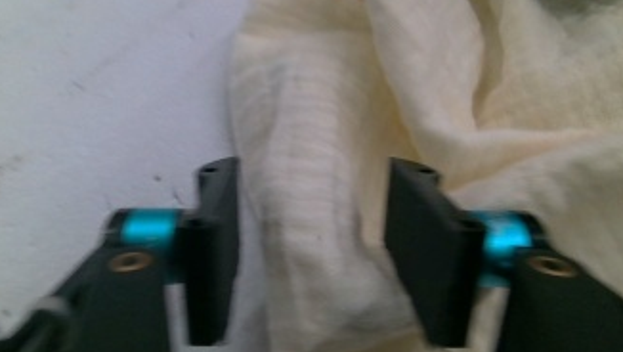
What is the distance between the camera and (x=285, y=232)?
9.2cm

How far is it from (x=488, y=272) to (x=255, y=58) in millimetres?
106

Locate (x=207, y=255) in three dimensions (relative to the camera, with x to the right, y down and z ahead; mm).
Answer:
(-19, 14, 74)

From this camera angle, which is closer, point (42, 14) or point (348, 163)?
point (348, 163)

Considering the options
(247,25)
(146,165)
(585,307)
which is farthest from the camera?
(247,25)

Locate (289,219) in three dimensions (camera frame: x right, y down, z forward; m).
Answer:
(-0.005, 0.010, 0.093)

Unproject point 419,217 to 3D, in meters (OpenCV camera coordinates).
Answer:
(0.021, 0.008, 0.084)

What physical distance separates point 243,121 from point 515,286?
3.61 inches

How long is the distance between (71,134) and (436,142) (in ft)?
0.373

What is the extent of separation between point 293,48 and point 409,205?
0.072 metres

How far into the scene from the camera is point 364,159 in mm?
114

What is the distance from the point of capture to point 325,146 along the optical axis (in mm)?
103

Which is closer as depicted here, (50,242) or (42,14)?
(50,242)

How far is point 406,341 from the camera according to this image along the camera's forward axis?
0.315ft

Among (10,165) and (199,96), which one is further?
(199,96)

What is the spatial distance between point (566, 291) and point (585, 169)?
0.149ft

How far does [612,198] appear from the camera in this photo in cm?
10.2

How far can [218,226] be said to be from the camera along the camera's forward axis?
76 mm

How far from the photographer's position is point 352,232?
0.097 metres

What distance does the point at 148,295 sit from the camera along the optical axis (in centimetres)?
6.0

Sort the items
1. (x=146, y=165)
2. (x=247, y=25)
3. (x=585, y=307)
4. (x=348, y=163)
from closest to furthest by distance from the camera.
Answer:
(x=585, y=307), (x=348, y=163), (x=146, y=165), (x=247, y=25)

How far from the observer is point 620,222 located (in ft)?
0.337

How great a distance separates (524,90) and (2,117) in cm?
17.0
